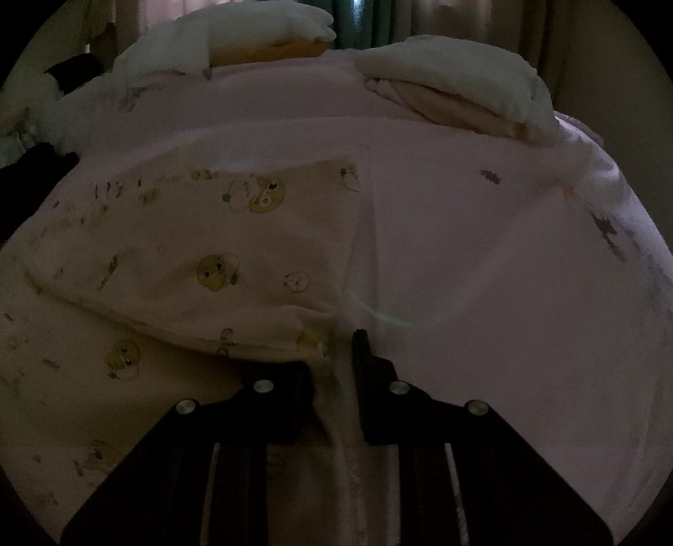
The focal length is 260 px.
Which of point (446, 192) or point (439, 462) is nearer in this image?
point (439, 462)

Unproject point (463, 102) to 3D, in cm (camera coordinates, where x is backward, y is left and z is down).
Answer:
(-23.1, -15.0, -21.1)

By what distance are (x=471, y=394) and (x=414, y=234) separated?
0.095m

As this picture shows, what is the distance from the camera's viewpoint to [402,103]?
0.273 m

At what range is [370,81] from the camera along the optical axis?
0.936 feet

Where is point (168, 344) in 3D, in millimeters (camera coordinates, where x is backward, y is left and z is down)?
(-106, 83, 32)

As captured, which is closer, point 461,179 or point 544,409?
point 544,409

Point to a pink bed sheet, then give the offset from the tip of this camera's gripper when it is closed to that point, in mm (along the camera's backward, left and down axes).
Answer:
(483, 274), offset (-2, -82, -40)

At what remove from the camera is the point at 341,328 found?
4.50 inches

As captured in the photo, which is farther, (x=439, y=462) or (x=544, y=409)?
(x=544, y=409)

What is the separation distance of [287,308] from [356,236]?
0.059m

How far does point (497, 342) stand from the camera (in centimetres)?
10.6

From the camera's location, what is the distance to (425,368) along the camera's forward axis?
0.099 metres

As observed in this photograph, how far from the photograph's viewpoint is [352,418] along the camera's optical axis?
0.097 m

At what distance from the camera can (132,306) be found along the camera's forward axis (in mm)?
111

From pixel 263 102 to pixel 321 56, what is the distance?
220 millimetres

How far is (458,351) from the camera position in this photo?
10.4 centimetres

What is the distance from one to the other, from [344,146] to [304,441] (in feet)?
0.735
